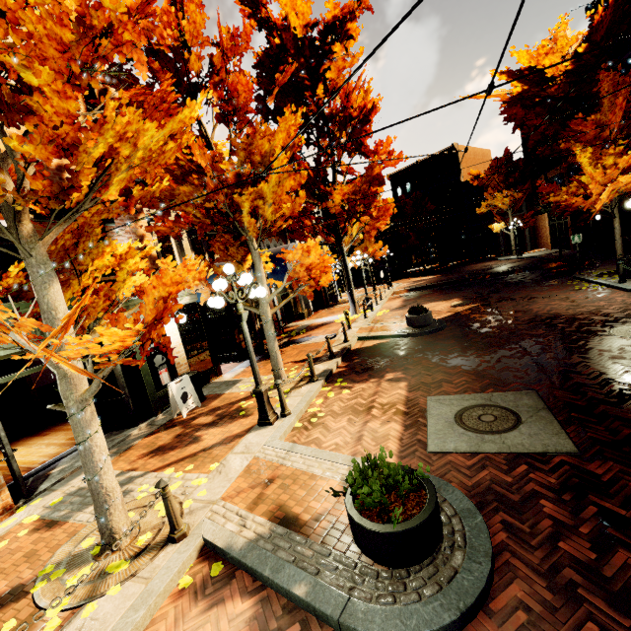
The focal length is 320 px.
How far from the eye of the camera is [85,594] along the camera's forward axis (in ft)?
12.5

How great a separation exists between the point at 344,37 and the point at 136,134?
1719 cm

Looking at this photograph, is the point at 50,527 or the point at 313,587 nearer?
the point at 313,587

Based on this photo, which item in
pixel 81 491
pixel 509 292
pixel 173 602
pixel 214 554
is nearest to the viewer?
pixel 173 602

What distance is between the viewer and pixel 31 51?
296 cm

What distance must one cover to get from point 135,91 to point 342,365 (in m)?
8.65

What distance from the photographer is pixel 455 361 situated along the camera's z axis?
8773 millimetres

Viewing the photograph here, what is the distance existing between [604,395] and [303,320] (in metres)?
16.8

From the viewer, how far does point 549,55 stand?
1205cm

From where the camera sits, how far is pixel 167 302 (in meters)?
3.67

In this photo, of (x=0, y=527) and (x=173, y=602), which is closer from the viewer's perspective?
(x=173, y=602)

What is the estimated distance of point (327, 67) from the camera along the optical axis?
15.7 meters

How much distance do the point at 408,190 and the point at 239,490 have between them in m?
48.0

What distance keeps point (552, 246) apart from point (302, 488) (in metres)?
34.9

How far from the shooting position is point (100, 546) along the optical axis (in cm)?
452

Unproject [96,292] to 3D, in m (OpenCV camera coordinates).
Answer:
(-3.56, -0.38, 5.12)

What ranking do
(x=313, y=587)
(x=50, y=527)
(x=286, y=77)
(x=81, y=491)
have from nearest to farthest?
(x=313, y=587) < (x=50, y=527) < (x=81, y=491) < (x=286, y=77)

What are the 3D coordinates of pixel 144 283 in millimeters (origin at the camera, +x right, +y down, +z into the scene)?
(-2044, -383, 3770)

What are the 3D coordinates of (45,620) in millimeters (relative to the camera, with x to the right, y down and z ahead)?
(-3098, 3506, 3625)

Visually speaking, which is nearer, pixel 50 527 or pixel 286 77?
pixel 50 527

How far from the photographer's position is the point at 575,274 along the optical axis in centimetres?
1609

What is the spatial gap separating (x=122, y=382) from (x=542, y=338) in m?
11.6

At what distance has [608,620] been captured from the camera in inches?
103
